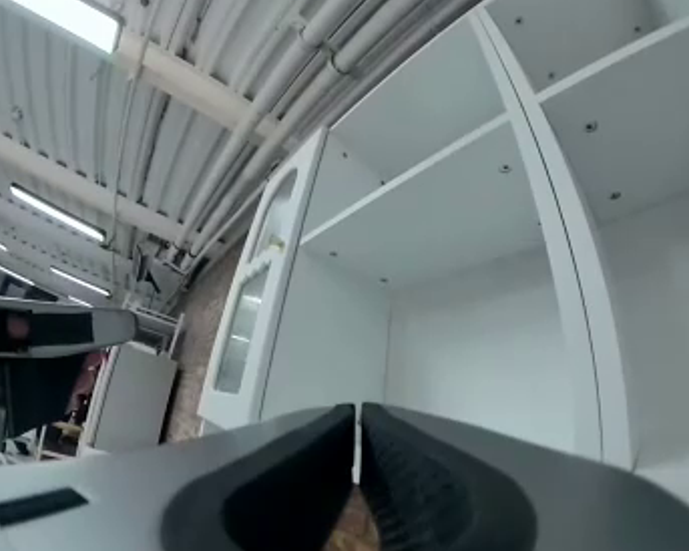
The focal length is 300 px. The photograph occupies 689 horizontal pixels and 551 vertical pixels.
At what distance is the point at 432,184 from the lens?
35.1cm

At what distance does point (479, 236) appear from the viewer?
428mm

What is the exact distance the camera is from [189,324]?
295.0cm

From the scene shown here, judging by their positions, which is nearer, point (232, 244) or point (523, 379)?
point (523, 379)

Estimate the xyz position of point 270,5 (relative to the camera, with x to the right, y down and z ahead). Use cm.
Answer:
(-39.0, -134.6, 118.3)

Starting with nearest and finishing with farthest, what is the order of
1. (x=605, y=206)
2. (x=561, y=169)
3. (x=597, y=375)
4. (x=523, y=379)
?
(x=597, y=375)
(x=561, y=169)
(x=605, y=206)
(x=523, y=379)

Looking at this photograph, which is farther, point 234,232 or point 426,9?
point 234,232

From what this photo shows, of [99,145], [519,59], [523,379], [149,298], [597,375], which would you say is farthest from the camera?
[149,298]

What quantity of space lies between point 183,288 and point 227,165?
9.442ft

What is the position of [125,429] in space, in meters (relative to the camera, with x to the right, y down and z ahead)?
(-1.729, 1.231, 2.005)

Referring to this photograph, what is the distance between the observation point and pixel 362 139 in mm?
671

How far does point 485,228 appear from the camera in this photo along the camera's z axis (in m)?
0.408

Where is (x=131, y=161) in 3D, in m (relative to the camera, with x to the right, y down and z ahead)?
(-1.967, -1.012, 2.373)

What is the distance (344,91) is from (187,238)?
7.253 ft

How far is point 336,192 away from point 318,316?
27.6 cm

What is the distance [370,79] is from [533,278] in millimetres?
1107

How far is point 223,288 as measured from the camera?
91.98 inches

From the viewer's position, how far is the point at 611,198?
0.998 ft

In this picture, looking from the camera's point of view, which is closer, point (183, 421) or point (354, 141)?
point (354, 141)

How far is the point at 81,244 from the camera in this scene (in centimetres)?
367.8

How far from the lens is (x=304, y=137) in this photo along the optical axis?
145.5 cm

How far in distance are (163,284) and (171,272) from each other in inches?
17.57

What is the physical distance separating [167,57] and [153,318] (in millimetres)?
2679
